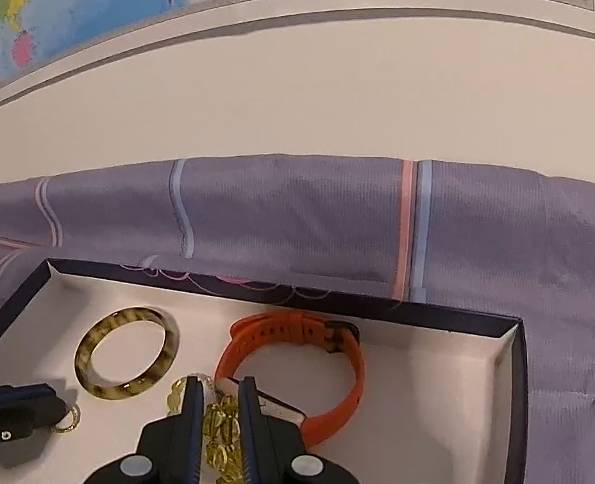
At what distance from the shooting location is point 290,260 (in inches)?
11.00

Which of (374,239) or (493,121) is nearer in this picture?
(493,121)

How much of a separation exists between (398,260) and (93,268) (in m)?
0.20

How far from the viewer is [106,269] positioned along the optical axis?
22.8 cm

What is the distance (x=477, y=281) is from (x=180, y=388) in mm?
192

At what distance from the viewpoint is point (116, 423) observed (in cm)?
16.7

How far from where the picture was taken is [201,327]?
0.21 meters

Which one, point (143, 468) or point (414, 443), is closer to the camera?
point (143, 468)

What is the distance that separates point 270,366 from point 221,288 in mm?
48

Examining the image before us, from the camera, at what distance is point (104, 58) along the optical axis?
25.0 cm

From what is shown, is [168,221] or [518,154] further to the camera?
[168,221]

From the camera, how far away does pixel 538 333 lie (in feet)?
0.58

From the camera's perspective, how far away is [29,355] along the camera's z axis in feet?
0.68

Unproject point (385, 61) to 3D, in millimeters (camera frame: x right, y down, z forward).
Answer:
(55, -105, 210)

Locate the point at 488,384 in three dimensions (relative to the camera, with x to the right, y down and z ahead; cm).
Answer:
(9.2, 6.1, 16.0)

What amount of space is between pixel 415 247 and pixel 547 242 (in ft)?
0.29

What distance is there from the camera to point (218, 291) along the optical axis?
0.666 feet
